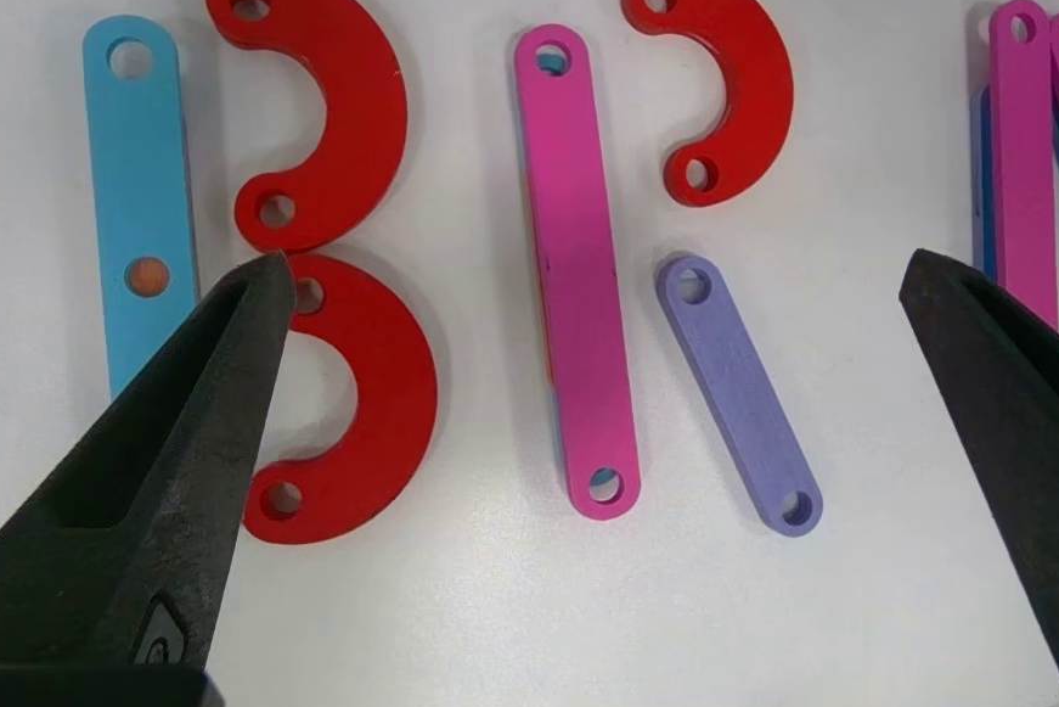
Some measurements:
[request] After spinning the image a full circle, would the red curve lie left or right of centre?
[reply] right
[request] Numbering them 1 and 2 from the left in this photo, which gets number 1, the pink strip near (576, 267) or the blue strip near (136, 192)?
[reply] the blue strip
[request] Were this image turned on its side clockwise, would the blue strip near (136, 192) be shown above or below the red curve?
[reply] above
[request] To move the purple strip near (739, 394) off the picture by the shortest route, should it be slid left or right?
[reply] right
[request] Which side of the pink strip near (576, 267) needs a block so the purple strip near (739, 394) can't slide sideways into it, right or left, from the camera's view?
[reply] right
